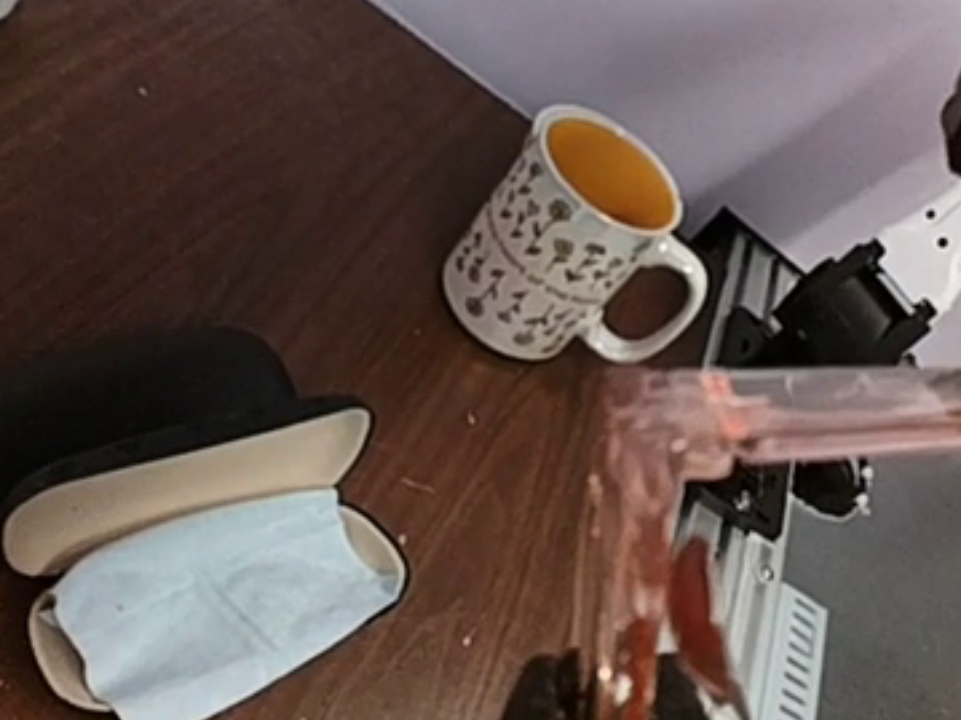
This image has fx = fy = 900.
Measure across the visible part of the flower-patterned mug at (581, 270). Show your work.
Actual size ≈ 13.4 cm
Opposite edges: (526, 358), (654, 157)
Apparent size = √((654 - 526)² + (358 - 157)²) = 238 px
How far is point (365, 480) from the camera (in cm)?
40.0
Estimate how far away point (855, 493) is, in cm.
60.1
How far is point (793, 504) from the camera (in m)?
0.562
